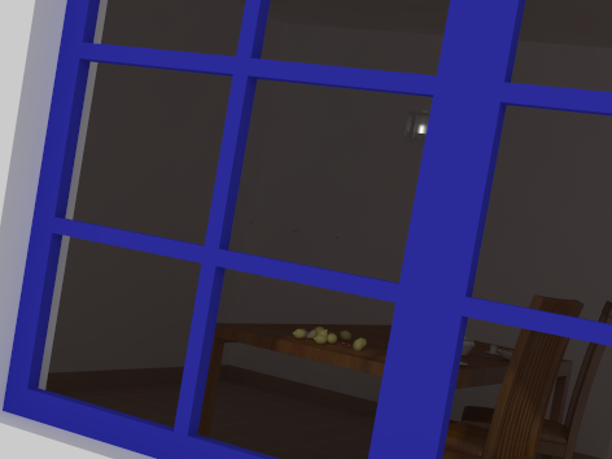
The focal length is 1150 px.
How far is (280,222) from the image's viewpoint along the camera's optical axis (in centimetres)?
791

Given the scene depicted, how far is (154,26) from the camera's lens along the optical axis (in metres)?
6.78

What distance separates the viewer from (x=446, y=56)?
184 centimetres

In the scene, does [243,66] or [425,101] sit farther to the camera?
[425,101]

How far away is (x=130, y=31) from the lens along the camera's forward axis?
659cm

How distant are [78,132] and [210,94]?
5173mm

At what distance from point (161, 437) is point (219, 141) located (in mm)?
5568

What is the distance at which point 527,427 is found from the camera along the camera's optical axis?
4.23 m

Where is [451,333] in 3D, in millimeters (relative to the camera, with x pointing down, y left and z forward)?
(164, -229, 1800)

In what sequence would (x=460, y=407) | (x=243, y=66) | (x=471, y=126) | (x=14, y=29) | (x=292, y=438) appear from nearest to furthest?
(x=471, y=126), (x=243, y=66), (x=14, y=29), (x=292, y=438), (x=460, y=407)

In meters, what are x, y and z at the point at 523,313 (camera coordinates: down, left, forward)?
(0.13, -0.33, 1.75)

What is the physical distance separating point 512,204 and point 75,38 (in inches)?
205

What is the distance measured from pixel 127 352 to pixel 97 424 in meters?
4.95

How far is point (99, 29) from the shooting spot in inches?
91.6

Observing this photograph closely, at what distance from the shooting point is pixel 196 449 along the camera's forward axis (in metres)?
2.01

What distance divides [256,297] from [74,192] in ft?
18.5

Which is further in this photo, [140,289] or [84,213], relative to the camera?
[140,289]

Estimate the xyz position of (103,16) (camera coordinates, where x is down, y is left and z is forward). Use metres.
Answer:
(-0.43, 0.41, 2.33)

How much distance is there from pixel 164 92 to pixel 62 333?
1576mm

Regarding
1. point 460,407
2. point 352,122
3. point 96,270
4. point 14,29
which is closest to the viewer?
point 14,29

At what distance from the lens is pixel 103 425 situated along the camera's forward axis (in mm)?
2116

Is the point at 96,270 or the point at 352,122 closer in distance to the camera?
the point at 96,270

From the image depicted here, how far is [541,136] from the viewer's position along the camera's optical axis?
706cm
